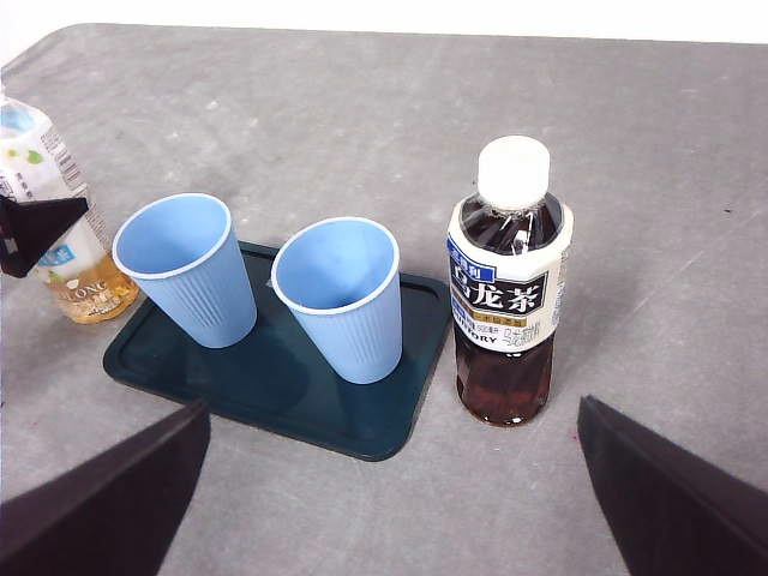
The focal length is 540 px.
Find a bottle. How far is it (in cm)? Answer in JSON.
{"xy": [510, 231], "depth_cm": 24.5}
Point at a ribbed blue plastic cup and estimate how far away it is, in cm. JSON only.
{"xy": [177, 246], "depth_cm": 41.8}
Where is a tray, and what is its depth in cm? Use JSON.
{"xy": [270, 383], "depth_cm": 41.5}
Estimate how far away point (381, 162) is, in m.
0.57
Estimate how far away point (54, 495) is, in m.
0.08
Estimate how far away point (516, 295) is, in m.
0.26
